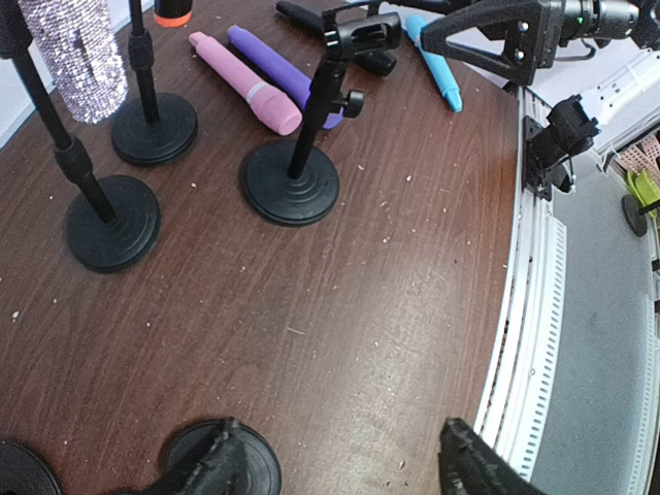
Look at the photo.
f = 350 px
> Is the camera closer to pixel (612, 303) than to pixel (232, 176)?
no
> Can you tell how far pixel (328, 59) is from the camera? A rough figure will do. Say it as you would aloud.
twenty-three centimetres
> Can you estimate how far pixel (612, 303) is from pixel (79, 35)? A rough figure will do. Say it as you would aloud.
seventy-seven centimetres
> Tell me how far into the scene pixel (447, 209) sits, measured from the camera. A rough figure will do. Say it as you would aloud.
forty-five centimetres
